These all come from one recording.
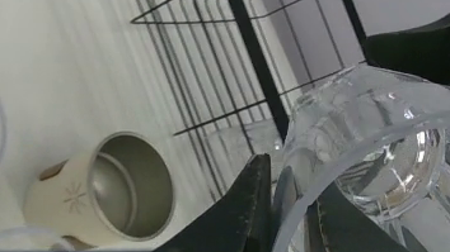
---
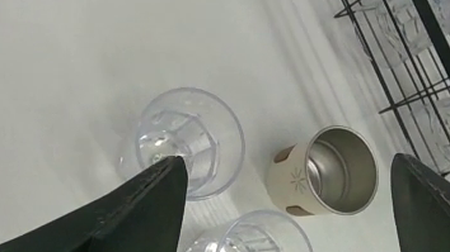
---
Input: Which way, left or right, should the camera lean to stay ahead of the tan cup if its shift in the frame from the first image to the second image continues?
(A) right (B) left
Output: (A)
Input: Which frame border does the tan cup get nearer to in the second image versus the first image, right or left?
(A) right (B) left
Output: (A)
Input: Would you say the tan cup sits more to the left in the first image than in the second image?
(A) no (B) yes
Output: (B)
